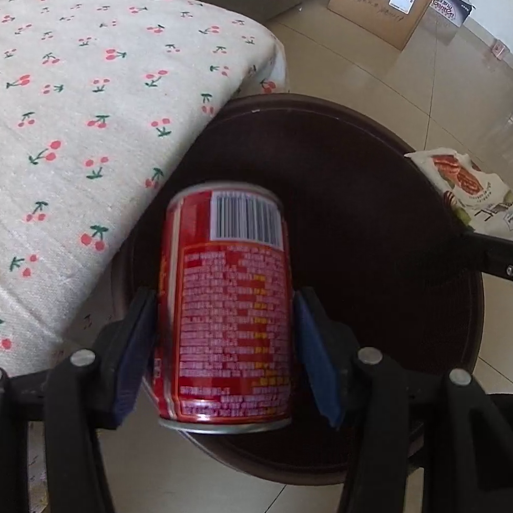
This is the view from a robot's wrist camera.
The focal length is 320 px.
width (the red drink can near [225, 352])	44 mm
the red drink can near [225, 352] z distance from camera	88 mm
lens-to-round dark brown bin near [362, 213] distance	288 mm
